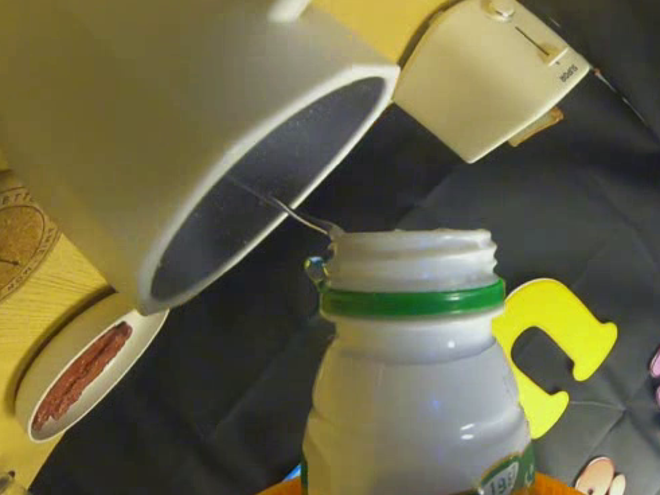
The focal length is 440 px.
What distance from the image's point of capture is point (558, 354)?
881 mm

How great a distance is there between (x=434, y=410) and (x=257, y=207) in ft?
0.282

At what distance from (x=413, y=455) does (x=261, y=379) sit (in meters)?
0.712

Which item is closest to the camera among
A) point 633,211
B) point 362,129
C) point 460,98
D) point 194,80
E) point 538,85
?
point 194,80

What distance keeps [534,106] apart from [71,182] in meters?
0.448

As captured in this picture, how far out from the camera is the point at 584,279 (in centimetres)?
93.3

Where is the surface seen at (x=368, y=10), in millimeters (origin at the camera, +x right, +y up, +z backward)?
(16, 200, -279)

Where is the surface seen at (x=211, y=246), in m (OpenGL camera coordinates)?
(-0.033, 0.001, -0.121)

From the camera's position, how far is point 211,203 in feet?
0.410

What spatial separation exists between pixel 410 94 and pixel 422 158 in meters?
0.372

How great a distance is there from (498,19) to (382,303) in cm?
43.7

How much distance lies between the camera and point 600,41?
2.642ft

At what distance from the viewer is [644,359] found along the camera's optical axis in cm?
93.6

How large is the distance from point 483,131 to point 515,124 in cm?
5.9

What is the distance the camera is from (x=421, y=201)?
88.0cm

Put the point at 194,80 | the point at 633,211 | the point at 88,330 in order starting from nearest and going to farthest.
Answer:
the point at 194,80, the point at 88,330, the point at 633,211

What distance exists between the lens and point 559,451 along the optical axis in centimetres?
82.9

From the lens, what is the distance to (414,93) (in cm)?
53.0

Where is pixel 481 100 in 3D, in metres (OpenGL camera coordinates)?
(0.158, 0.193, -0.447)

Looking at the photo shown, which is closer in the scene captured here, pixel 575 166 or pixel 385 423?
pixel 385 423

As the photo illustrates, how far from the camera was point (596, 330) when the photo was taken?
917mm

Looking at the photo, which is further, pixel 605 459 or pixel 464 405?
pixel 605 459
